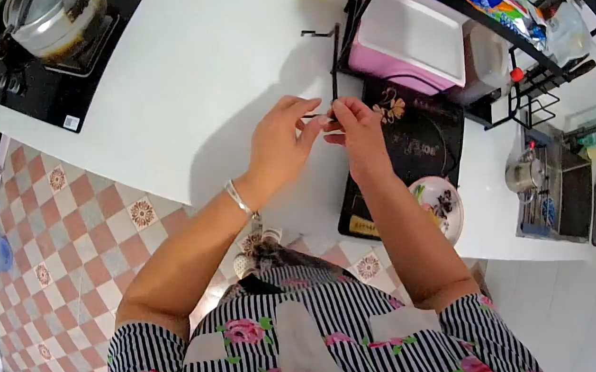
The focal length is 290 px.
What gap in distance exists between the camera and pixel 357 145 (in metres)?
0.368

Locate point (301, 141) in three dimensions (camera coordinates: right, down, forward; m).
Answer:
(0.004, -0.055, 0.360)

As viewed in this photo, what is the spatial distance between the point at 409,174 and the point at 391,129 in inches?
4.19

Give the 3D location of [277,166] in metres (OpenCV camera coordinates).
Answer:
(-0.025, -0.024, 0.351)

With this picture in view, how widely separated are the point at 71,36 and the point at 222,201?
52.6 centimetres

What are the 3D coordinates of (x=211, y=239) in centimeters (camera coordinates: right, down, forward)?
(-10.0, 6.4, 32.6)

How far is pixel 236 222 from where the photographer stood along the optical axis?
33.8 cm

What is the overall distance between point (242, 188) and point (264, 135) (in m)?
0.071

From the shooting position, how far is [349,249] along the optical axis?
1.470 meters

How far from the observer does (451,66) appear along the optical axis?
570 millimetres

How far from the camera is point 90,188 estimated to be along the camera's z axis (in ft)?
4.251

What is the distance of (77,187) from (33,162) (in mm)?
434

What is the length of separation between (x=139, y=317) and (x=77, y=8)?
0.581 m

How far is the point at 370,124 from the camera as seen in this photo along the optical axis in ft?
1.249

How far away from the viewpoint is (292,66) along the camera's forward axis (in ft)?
2.101

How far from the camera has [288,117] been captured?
0.357m

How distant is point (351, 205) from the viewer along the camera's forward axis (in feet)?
1.878
